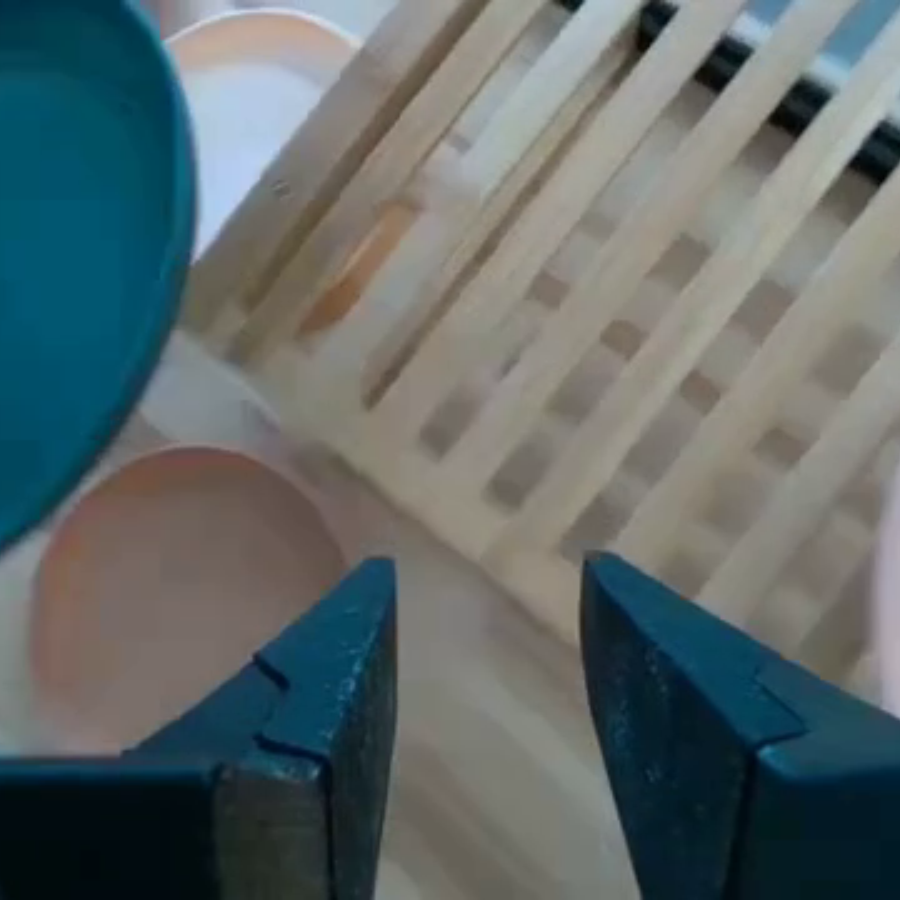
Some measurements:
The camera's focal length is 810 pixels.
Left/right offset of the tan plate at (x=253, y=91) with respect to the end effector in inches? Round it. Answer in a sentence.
The lateral shift required before the jaws line up with the tan plate at (x=253, y=91) is 4 inches to the left.
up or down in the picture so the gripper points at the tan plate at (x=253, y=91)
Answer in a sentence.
In the wrist camera frame, the gripper points at the tan plate at (x=253, y=91) by going up.
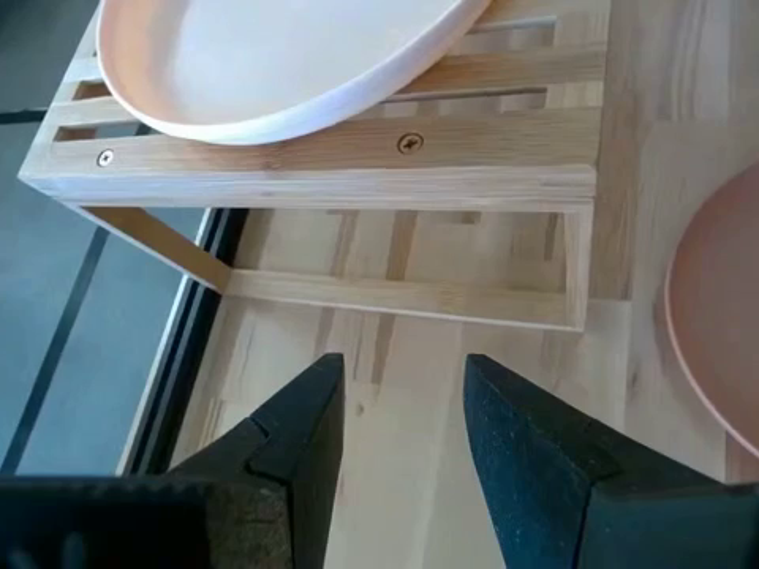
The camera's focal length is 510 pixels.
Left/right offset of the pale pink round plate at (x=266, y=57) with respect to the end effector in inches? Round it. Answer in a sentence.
The lateral shift required before the jaws line up with the pale pink round plate at (x=266, y=57) is 2 inches to the left.
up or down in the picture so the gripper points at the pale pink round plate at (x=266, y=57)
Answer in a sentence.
In the wrist camera frame, the gripper points at the pale pink round plate at (x=266, y=57) by going up.
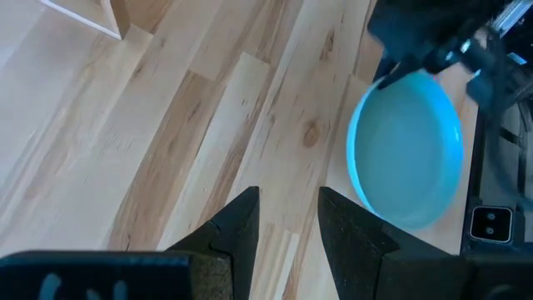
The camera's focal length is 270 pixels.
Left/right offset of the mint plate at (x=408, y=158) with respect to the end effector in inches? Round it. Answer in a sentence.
The lateral shift required before the jaws line up with the mint plate at (x=408, y=158) is 7 inches to the right.
